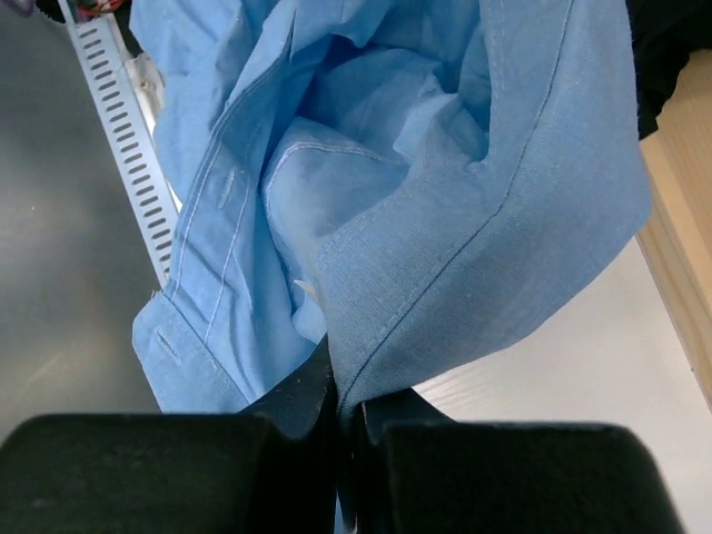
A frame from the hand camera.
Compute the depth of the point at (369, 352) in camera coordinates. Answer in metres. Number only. 0.09
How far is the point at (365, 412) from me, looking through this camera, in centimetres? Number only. 8
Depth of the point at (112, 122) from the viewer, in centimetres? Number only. 41
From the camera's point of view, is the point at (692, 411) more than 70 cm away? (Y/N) N.
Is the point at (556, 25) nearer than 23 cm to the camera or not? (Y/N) Y.
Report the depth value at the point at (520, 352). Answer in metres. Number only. 0.38
